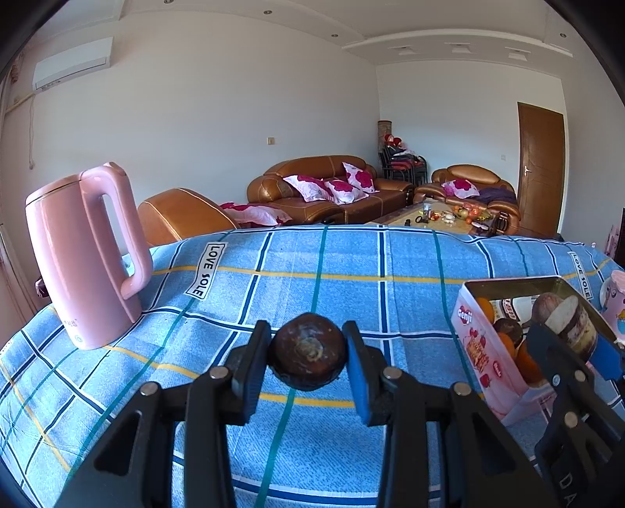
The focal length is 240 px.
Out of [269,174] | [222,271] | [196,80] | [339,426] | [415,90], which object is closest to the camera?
[339,426]

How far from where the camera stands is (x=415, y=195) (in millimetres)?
2933

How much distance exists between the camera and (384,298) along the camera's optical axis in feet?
0.86

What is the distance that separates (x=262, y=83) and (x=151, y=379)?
9.435 feet

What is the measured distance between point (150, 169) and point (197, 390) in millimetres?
2225

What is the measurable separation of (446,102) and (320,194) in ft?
10.06

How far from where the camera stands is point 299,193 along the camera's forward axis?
2213 mm

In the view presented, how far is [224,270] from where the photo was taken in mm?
308

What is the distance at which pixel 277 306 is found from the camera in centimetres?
27.1

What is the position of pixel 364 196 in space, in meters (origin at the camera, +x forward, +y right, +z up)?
(2.527, 0.657, 0.789)

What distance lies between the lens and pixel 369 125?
3.48 meters

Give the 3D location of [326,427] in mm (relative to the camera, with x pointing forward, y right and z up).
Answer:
(144, 15, -115)

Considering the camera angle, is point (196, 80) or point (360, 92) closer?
point (196, 80)

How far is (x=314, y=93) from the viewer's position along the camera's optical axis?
257.6 centimetres

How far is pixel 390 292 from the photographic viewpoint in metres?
0.27

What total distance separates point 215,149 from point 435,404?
2450mm

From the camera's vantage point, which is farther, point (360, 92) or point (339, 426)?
point (360, 92)
